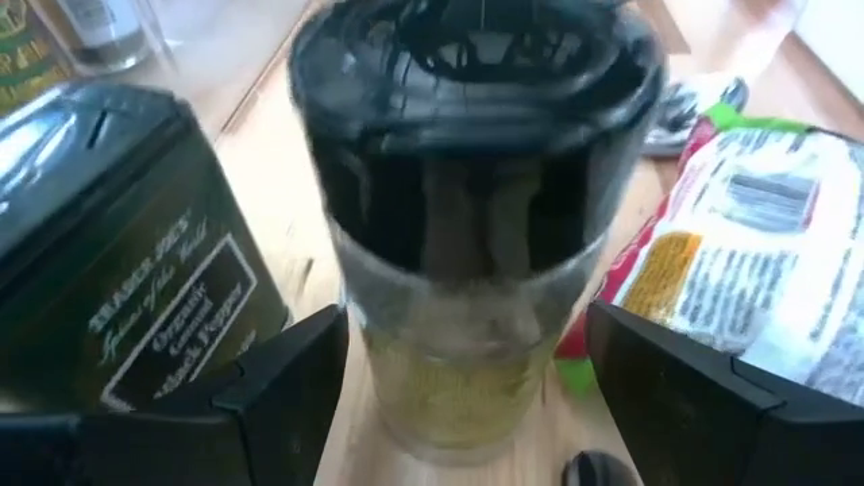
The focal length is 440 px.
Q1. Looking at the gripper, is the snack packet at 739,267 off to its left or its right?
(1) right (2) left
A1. (1)

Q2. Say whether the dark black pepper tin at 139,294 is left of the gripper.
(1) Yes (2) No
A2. (1)

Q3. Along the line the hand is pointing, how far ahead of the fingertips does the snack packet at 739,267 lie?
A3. 0.005 metres

